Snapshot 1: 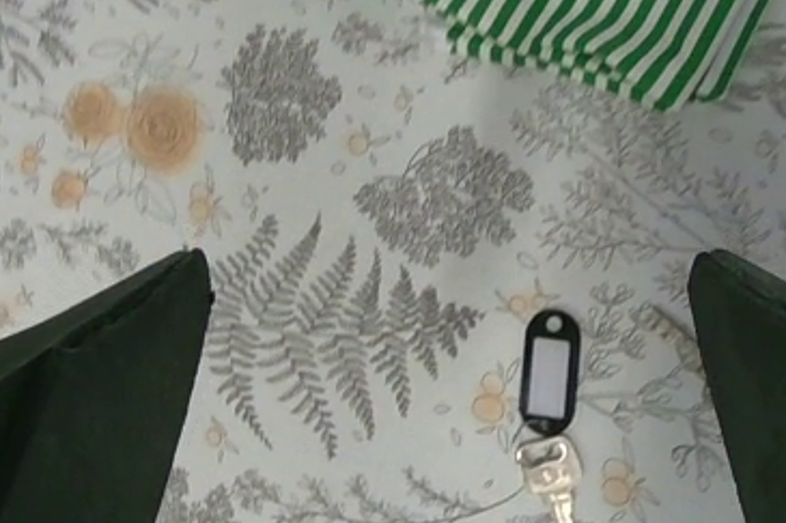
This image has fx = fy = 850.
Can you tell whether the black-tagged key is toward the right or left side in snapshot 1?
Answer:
right
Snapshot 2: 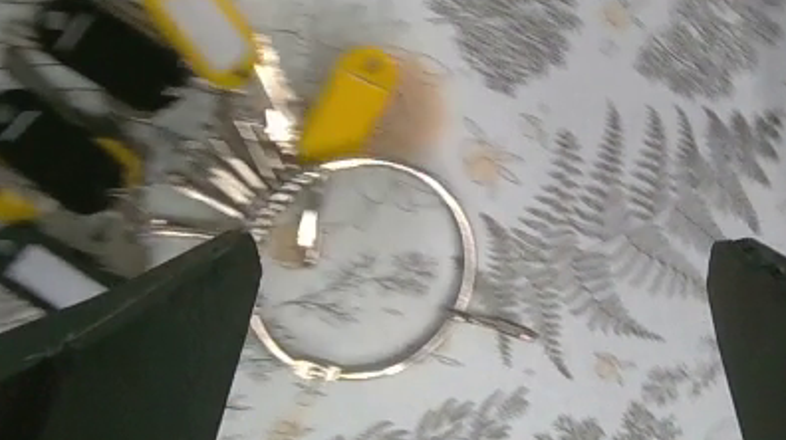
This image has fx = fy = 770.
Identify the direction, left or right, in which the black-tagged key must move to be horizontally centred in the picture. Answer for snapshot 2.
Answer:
right
